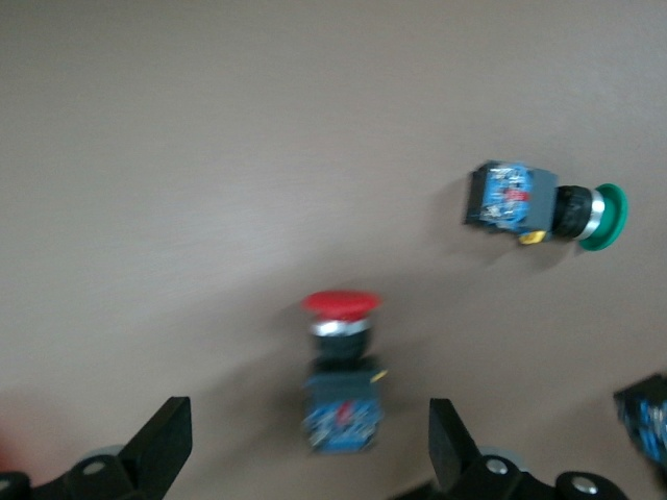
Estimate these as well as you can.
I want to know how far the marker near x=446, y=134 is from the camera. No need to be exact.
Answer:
marker not found
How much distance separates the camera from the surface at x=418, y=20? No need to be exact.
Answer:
23 centimeters
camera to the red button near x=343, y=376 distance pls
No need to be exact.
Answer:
20 centimeters
